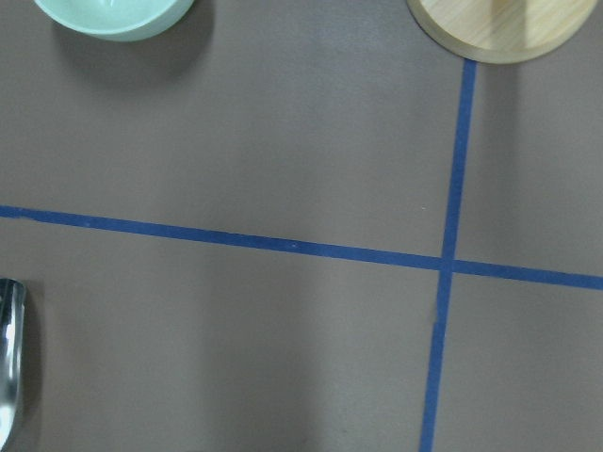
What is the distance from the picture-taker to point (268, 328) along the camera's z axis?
346 mm

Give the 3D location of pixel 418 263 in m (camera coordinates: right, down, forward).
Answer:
(0.090, 0.030, 0.336)

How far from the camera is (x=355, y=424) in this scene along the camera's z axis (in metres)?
0.341

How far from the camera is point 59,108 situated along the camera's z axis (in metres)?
0.359

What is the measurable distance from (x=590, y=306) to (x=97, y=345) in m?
0.388

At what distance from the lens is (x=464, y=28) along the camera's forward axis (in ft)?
1.060

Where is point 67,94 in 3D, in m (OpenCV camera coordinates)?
(-0.194, -0.107, 0.359)

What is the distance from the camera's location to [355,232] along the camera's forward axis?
0.340m

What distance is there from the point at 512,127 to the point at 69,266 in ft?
1.211

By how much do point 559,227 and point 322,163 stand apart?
0.186 m

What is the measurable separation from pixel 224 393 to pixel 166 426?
0.056m

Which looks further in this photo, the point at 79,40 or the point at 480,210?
the point at 79,40

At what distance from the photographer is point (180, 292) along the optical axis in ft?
1.151

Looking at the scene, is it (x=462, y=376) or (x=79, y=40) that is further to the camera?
(x=79, y=40)

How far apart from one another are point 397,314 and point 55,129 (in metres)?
0.316

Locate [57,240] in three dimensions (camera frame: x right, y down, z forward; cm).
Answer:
(-20.2, 1.3, 35.9)

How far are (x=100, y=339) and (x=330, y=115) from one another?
260mm

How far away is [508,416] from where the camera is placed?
0.332 meters

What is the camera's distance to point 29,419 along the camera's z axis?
36.0 centimetres

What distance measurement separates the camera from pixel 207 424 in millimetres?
349
